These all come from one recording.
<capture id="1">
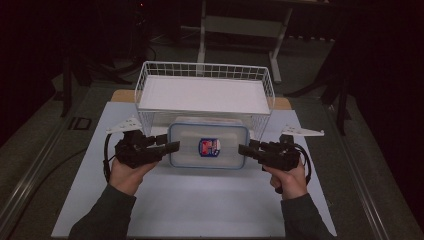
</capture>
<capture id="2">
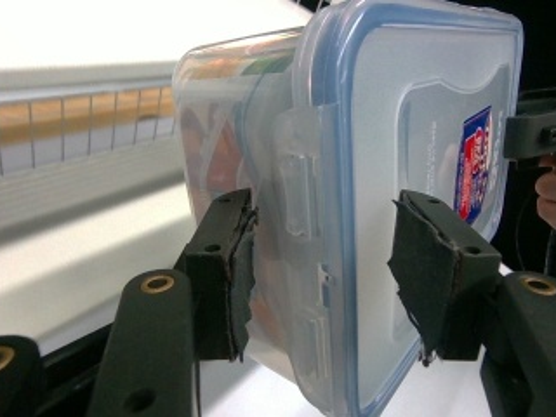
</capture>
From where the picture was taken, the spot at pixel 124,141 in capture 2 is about 0.419 metres away.
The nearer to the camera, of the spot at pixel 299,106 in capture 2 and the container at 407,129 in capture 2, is the spot at pixel 299,106 in capture 2.
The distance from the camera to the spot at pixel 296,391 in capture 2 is 0.297 metres.
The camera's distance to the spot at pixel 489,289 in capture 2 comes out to 0.076 metres.
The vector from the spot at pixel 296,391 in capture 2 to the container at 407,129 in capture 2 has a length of 0.239 metres.
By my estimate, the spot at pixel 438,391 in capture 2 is 0.341 metres from the camera.
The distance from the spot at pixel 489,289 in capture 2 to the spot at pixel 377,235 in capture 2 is 0.051 metres.
